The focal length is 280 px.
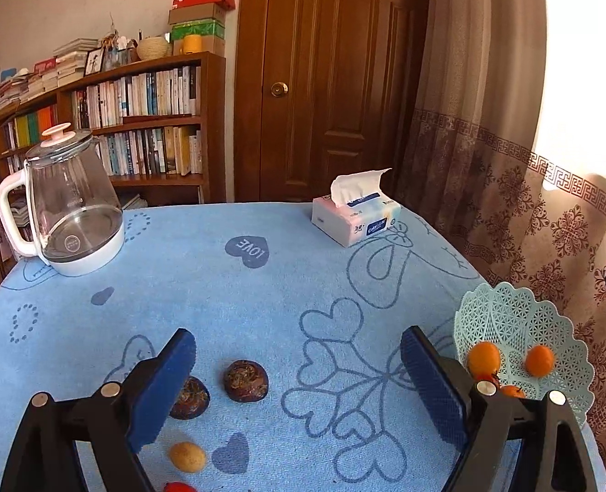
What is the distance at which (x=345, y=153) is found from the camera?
1268mm

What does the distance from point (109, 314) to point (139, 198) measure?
1201mm

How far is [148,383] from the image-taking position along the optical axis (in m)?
0.07

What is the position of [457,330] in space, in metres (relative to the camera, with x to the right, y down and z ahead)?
(0.154, 0.083, 0.241)

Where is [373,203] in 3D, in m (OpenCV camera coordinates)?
(0.114, -0.070, 0.447)

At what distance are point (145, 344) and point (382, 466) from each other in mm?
253

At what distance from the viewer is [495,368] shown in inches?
8.60

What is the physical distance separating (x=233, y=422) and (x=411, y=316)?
0.761 ft

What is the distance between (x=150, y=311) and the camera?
28.4 cm

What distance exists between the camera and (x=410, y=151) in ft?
3.50

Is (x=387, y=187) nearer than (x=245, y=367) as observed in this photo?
No

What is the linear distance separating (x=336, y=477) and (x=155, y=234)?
0.41m

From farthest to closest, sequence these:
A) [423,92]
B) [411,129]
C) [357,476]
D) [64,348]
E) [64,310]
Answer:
[411,129]
[423,92]
[64,310]
[64,348]
[357,476]

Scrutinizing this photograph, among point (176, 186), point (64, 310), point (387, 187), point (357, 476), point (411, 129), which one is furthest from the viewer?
point (387, 187)

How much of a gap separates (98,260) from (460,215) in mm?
1051

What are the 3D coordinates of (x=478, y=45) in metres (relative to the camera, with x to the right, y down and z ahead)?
(0.566, -0.648, 0.603)

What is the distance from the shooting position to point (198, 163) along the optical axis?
1105mm

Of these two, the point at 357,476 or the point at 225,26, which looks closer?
the point at 357,476

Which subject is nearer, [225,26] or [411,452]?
[411,452]

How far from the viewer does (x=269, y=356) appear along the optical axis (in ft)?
0.86

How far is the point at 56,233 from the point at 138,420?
14.53 inches

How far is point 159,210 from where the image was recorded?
1.537 feet

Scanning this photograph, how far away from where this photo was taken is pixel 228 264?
370 millimetres
